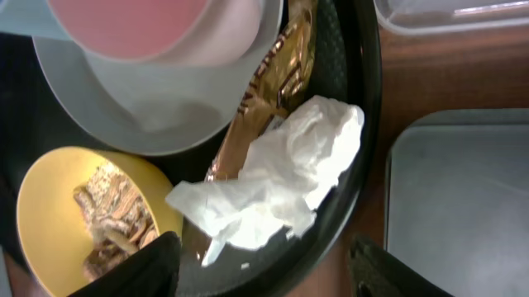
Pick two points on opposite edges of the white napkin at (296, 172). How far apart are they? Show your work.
Real size ≈ 8.8 cm
Opposite edges: (205, 232), (360, 132)
Apparent size = sqrt((360 - 205)^2 + (232 - 132)^2) = 184 px
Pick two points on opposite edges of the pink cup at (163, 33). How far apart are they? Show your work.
Real size ≈ 8.6 cm
Opposite edges: (68, 33), (256, 33)
Apparent size = 256 - 68 = 188 px
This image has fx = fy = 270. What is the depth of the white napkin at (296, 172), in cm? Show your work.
Depth = focal length * real size / apparent size = 270 * 8.8 / 184 = 12.9 cm
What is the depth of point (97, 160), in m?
0.207
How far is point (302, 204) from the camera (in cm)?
12.9
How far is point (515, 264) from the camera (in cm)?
15.1
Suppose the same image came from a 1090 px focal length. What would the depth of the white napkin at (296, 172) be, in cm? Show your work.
Depth = focal length * real size / apparent size = 1090 * 8.8 / 184 = 52.1 cm
